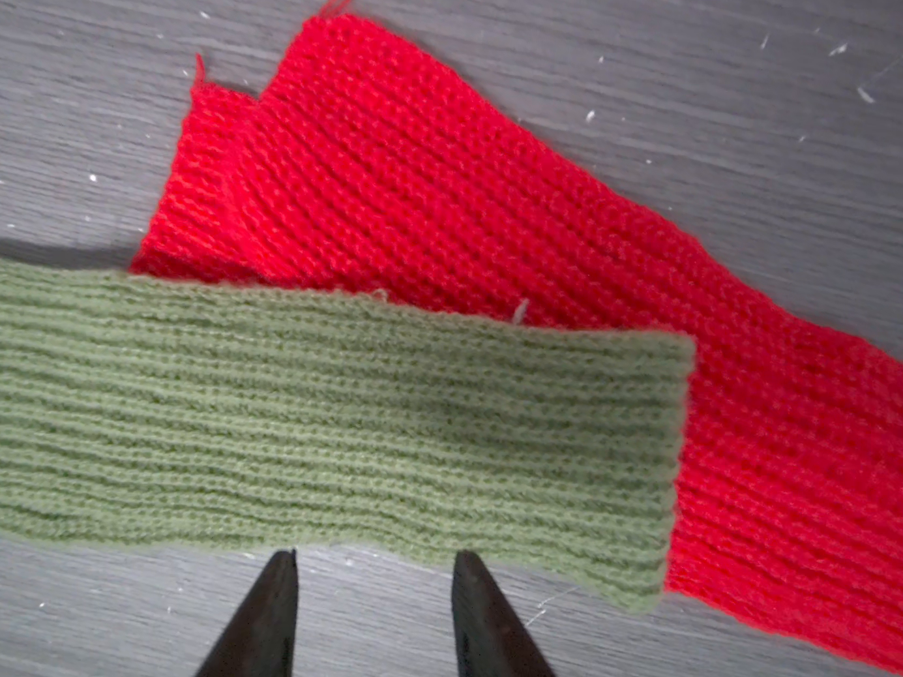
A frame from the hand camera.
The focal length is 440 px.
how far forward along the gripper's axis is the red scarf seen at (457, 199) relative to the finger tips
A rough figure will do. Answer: approx. 0.09 meters
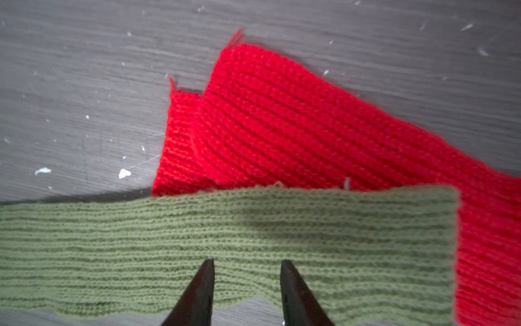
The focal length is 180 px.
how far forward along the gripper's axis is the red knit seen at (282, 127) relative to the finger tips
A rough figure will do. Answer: approx. 0.06 meters
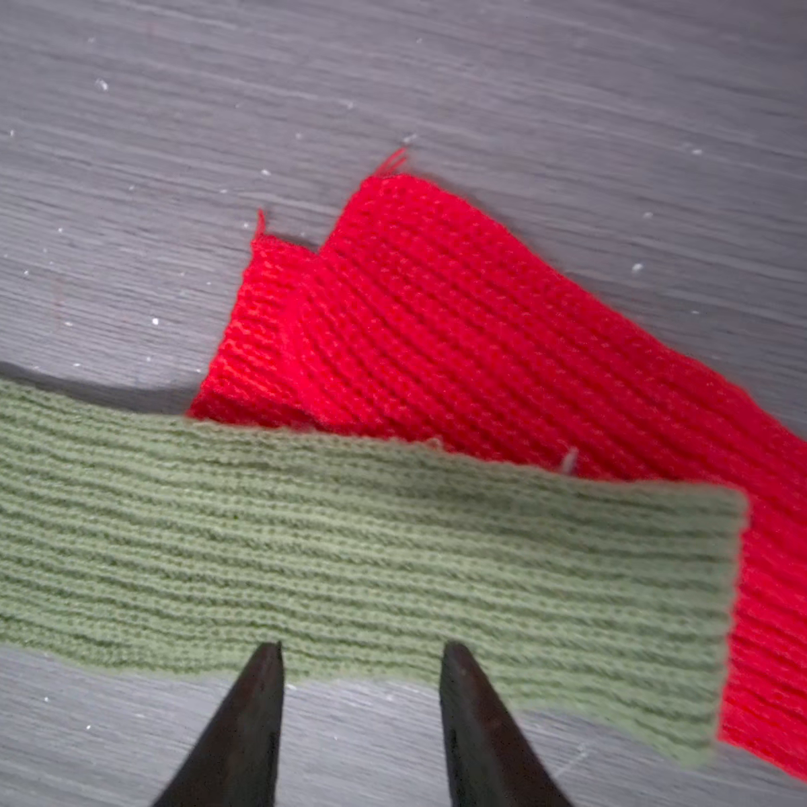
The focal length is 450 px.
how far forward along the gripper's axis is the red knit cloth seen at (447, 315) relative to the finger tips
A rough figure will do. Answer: approx. 0.09 meters
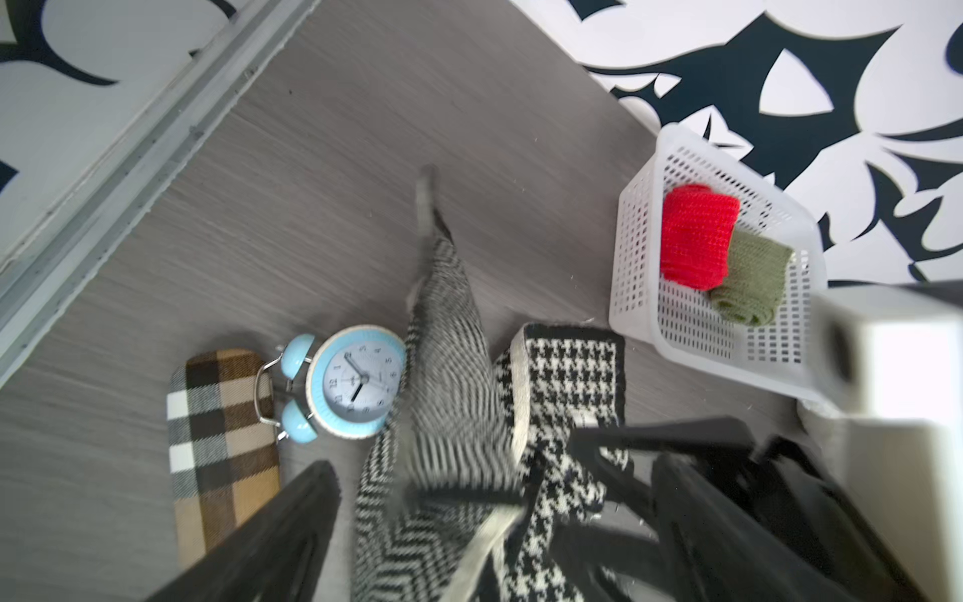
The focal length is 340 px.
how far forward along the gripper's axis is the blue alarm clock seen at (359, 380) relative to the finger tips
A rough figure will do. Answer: approx. 0.15 meters
